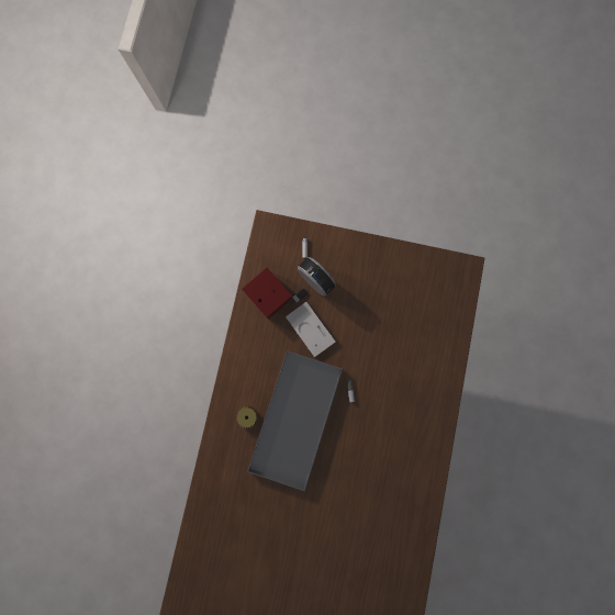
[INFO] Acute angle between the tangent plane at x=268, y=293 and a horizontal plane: 1°
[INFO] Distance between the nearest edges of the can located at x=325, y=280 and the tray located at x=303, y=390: 13.3 cm
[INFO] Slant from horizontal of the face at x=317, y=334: 4°
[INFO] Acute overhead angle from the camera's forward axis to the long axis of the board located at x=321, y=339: 35°
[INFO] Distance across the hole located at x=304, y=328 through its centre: 2.8 cm
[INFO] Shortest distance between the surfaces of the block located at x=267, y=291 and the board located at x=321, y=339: 2.1 cm
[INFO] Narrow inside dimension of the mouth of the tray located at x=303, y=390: 11.9 cm
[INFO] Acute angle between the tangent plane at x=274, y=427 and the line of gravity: 90°
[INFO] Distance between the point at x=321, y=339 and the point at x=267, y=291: 15.3 cm
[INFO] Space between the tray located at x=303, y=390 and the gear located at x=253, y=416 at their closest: 1.5 cm
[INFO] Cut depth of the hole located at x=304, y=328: 0.3 cm
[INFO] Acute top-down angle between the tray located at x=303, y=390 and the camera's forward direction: 18°
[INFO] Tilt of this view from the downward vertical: 7°
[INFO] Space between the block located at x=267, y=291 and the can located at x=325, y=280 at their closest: 4.4 cm
